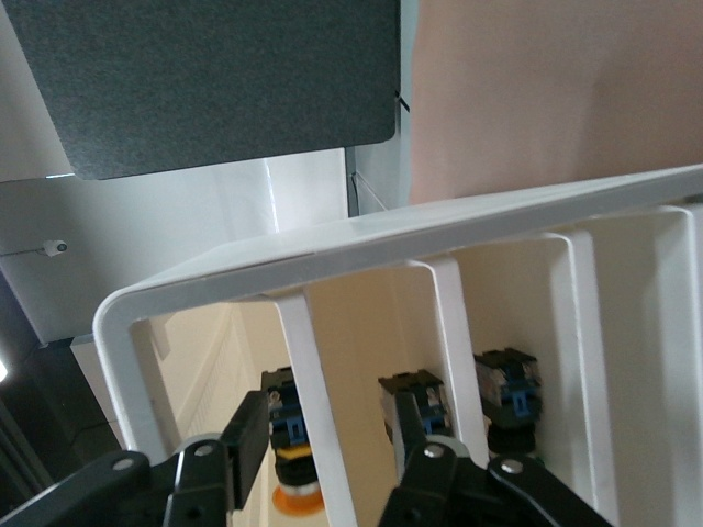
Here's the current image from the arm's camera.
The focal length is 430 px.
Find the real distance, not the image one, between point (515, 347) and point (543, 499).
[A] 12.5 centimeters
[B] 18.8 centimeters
[B]
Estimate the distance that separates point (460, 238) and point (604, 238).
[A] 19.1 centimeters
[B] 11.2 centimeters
[B]
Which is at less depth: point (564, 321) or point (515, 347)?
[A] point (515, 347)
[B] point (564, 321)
[B]
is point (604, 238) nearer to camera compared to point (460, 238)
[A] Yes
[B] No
[B]
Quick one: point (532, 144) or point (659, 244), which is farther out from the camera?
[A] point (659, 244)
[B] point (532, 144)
[B]
